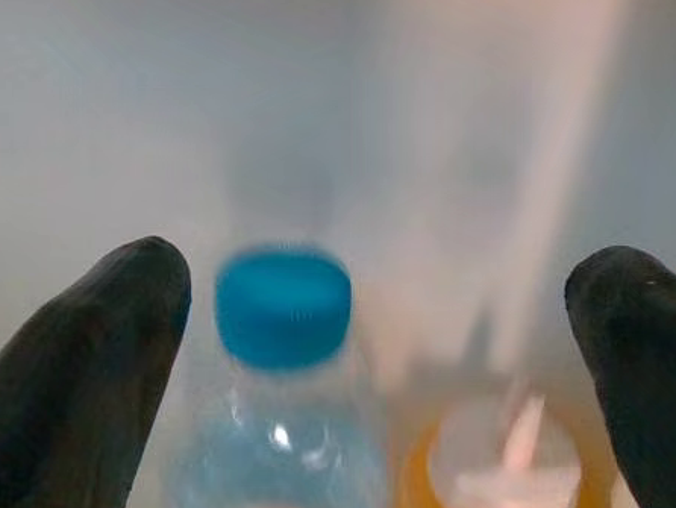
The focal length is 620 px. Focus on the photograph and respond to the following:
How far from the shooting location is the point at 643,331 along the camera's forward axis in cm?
7.9

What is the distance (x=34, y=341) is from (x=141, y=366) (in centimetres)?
1.6

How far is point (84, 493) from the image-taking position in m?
0.065

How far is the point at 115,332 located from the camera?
7.4 centimetres

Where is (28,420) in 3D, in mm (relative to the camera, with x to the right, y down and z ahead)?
(-30, 16, 59)

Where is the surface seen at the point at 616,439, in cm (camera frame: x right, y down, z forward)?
(3.9, 2.6, 8.7)

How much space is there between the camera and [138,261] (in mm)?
91

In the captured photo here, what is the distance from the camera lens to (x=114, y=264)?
0.296ft

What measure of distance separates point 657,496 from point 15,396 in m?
0.076

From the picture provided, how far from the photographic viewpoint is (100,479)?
0.227 ft

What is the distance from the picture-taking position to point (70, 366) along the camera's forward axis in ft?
0.215

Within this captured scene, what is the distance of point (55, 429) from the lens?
0.198 feet

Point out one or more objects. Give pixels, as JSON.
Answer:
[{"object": "blue cap", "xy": [284, 314]}]
